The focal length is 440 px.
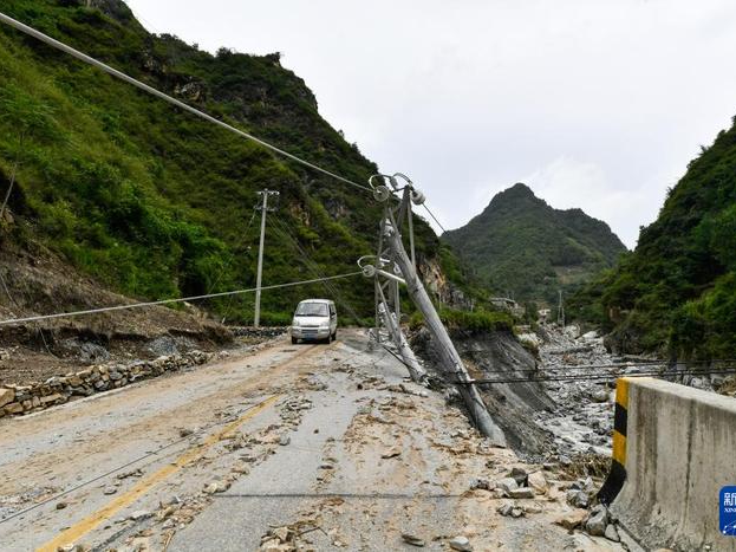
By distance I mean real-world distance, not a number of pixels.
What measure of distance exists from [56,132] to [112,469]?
19.7m

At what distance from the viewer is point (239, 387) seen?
33.1ft

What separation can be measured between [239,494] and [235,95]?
80.1 meters

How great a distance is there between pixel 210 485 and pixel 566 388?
30967mm

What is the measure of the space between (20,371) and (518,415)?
16.4 meters

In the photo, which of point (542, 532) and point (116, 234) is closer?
point (542, 532)

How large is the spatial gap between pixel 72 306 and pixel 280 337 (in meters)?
11.8

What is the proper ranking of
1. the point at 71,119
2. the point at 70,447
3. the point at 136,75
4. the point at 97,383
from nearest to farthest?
1. the point at 70,447
2. the point at 97,383
3. the point at 71,119
4. the point at 136,75

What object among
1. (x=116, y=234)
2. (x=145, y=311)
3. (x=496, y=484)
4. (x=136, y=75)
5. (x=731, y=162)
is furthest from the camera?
(x=731, y=162)

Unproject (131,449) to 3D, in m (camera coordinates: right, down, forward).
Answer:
(-3.09, 2.27, 5.78)

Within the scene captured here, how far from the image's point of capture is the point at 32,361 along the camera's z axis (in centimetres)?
959

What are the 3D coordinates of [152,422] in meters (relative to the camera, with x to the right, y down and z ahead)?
(-3.49, 2.38, 7.19)

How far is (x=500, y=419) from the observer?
15.4 metres

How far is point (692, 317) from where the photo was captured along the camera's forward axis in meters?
32.3

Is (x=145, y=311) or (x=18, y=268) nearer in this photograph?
(x=18, y=268)

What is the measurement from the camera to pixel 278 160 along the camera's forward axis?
1869 inches

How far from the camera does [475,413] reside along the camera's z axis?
33.1 feet

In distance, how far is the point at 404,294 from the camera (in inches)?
1737

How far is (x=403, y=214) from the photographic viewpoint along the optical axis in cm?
1191

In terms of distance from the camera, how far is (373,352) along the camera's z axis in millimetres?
17265

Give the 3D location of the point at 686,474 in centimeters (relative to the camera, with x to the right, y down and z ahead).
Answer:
(209, 130, 288)

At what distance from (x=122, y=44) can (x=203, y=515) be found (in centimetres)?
5348

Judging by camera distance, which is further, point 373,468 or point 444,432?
point 444,432
